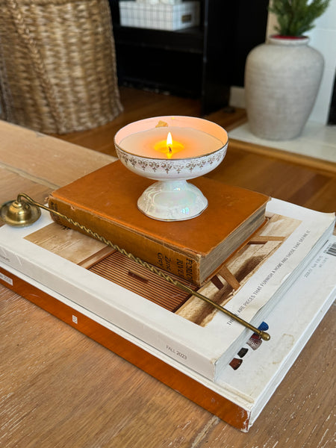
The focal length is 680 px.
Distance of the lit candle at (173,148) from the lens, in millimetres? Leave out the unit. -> 641
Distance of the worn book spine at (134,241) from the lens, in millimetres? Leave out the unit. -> 645
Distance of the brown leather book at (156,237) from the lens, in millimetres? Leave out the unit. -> 625
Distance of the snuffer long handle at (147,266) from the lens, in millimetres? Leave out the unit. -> 639
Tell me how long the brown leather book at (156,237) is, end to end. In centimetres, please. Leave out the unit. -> 19.8
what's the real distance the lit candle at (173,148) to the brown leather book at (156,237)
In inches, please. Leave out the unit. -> 3.4
